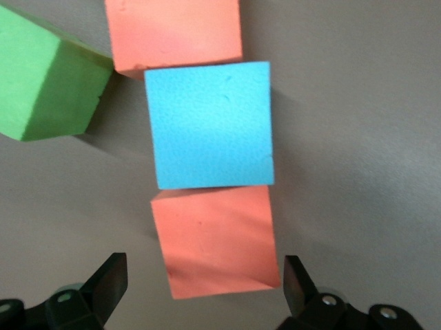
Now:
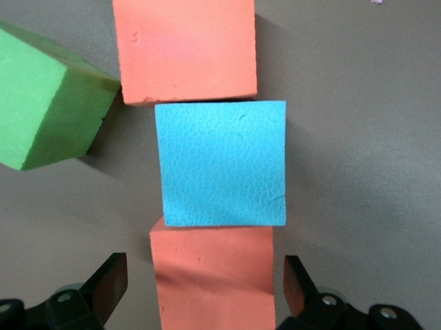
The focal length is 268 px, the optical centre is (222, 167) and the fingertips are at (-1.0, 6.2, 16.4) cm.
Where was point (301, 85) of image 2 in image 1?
[290, 56]
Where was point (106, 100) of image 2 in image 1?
[101, 78]
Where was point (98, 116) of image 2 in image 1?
[94, 93]
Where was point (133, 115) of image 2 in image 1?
[128, 93]
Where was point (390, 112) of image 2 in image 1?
[378, 80]
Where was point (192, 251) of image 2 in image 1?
[192, 215]
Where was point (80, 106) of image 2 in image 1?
[75, 80]
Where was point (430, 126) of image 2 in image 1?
[418, 92]
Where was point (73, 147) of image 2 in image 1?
[71, 122]
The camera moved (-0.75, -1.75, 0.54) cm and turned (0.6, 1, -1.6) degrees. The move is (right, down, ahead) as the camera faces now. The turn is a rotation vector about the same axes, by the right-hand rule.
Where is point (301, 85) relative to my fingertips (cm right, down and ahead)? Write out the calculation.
Match in image 1: (290, 56)
Lens distortion: small
Without the rotation = (290, 56) rotated by (-0.6, -1, 1.6) degrees = (288, 62)
Parallax in y = 62 - 85 = -23 px
Pixels from centre = 62 - 167 = -105 px
Depth = (focal length × move down - pixels from centre × move ahead) / parallax = (268 × (-1.75) - (-105) × 0.54) / (-23) = (-469 - (-56.7)) / (-23) = -412.3 / (-23) = 17.9 cm
Right of the camera = (x - centre x) × depth / focal length = (301 - 222) × 17.9 / 268 = 5.3 cm
Down from the camera = (y - centre y) × depth / focal length = (85 - 167) × 17.9 / 268 = -5.5 cm
Offset = (right, down, depth) - fingertips = (5.3, -5.5, 17.9) - (-1.0, 6.2, 16.4) = (6.3, -11.7, 1.5) cm
Between the fingers? no
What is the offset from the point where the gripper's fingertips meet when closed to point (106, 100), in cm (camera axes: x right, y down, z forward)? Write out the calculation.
Match in image 1: (101, 78)
Lens distortion: small
Without the rotation = (101, 78) rotated by (-0.6, -1, 1.6) degrees = (98, 77)
Parallax in y = 77 - 100 = -23 px
Pixels from centre = 77 - 167 = -90 px
Depth = (focal length × move down - pixels from centre × move ahead) / parallax = (268 × (-1.75) - (-90) × 0.54) / (-23) = (-469 - (-48.6)) / (-23) = -420.4 / (-23) = 18.3 cm
Right of the camera = (x - centre x) × depth / focal length = (106 - 222) × 18.3 / 268 = -7.9 cm
Down from the camera = (y - centre y) × depth / focal length = (100 - 167) × 18.3 / 268 = -4.6 cm
Offset = (right, down, depth) - fingertips = (-7.9, -4.6, 18.3) - (-1.0, 6.2, 16.4) = (-6.9, -10.8, 1.9) cm
Between the fingers? no
